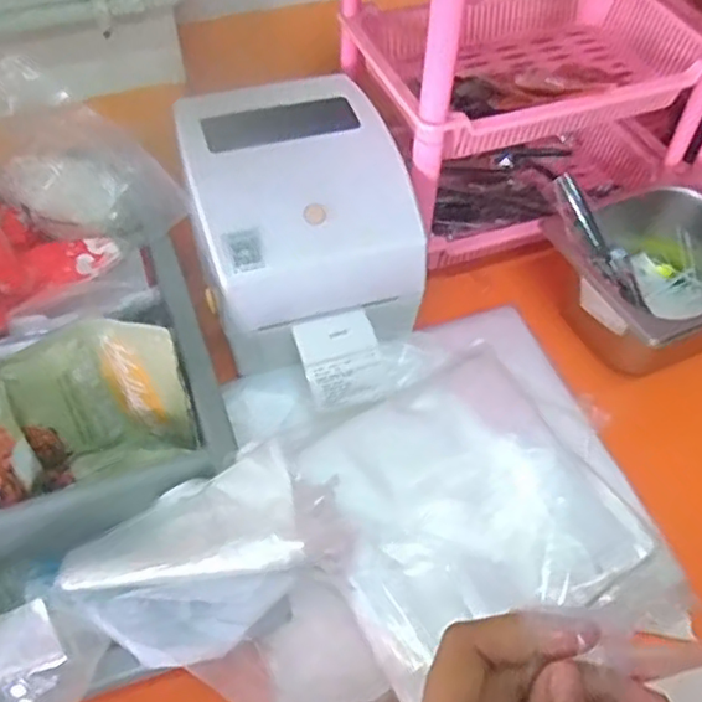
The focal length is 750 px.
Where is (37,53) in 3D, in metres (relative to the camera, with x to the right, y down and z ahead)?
(-0.266, -0.252, 0.634)

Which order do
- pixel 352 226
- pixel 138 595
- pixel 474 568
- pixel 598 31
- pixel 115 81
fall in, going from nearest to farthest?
1. pixel 138 595
2. pixel 474 568
3. pixel 352 226
4. pixel 115 81
5. pixel 598 31

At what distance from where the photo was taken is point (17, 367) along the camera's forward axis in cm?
52.5

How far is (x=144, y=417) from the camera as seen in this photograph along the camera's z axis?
1.937 feet

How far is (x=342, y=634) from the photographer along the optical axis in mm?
500

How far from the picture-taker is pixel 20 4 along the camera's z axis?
61.9 centimetres

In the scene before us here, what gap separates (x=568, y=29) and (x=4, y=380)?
0.646 meters

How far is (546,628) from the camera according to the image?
226 millimetres

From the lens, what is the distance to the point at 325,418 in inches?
24.03

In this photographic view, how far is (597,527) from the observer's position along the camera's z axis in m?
0.544

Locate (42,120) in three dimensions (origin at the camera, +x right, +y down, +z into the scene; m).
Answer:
(-0.244, -0.182, 0.591)

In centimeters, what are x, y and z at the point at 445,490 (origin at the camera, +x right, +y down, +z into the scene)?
(7.0, 10.3, 55.4)

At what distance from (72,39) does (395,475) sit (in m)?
0.460

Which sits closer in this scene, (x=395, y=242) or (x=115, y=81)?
(x=395, y=242)

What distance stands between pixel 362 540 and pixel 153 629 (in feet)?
0.550

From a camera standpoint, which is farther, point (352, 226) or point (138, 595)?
point (352, 226)

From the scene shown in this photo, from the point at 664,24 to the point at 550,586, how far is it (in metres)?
0.535

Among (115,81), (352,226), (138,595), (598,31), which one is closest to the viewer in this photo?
(138,595)

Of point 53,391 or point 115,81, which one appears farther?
point 115,81

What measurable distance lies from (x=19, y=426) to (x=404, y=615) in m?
0.304

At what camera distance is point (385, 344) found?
650 millimetres

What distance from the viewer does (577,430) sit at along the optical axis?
0.606 meters

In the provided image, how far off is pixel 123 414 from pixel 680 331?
0.438 meters
